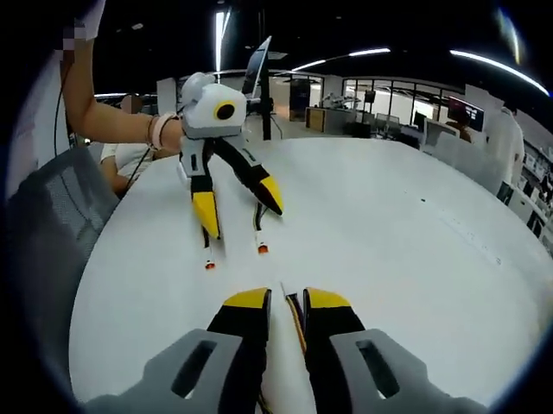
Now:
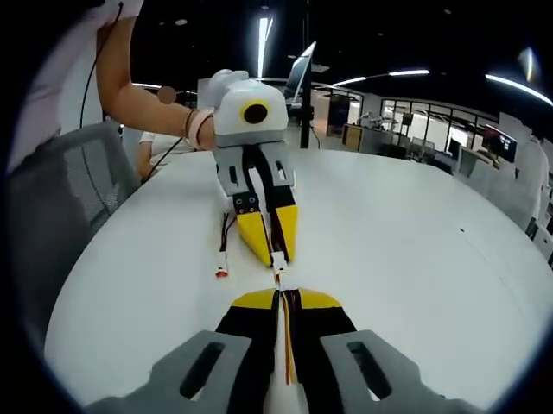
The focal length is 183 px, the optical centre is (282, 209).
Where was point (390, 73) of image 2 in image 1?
[349, 54]
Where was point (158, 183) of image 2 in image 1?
[136, 195]
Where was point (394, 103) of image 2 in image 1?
[355, 82]
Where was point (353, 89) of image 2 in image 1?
[313, 72]
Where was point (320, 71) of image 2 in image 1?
[279, 57]
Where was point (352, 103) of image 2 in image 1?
[312, 86]
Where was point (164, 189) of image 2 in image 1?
[143, 200]
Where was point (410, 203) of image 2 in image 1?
[371, 180]
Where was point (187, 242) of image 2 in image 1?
[176, 245]
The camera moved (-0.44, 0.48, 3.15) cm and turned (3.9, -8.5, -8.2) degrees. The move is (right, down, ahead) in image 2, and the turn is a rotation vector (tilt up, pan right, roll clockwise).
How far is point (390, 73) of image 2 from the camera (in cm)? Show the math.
In image 1: (349, 54)
Lens distortion: too large to triangulate
Depth ≈ 331.5 cm
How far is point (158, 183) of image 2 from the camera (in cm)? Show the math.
In image 1: (136, 195)
Lens distortion: too large to triangulate
Depth ≈ 30.9 cm
